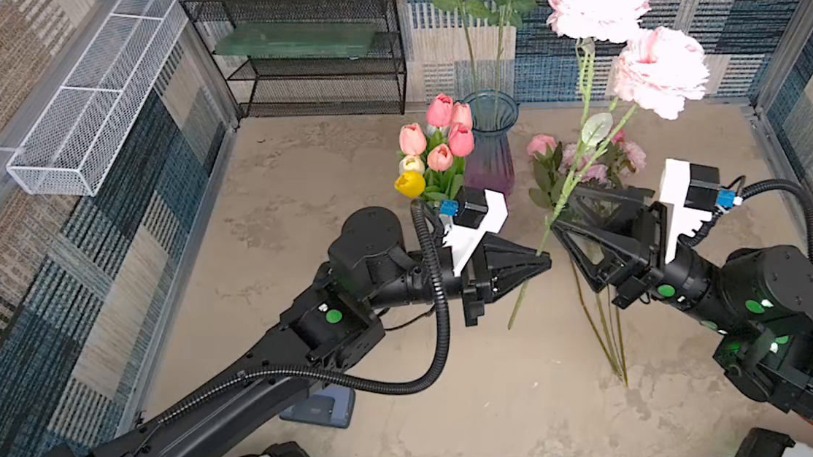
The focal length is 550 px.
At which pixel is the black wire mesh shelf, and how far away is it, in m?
(290, 31), 1.078 m
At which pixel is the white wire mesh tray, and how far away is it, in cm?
(83, 132), 73.1 cm
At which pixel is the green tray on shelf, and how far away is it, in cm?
(269, 39), 99.4 cm
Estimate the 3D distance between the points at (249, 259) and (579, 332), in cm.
60.4
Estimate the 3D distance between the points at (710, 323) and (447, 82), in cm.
81.9
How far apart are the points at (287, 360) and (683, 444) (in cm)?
60.5
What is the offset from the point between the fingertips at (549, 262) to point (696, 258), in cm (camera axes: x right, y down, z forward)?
13.2, -1.8, -7.9
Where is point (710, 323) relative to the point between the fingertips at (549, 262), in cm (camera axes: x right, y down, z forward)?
14.5, 4.4, -7.8
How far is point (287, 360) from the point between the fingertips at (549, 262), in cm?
28.2
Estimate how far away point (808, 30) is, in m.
1.09
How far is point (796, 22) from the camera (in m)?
1.09
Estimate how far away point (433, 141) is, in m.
0.77
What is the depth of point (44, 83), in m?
0.72
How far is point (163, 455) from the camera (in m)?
0.43
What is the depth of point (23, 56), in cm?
70.3
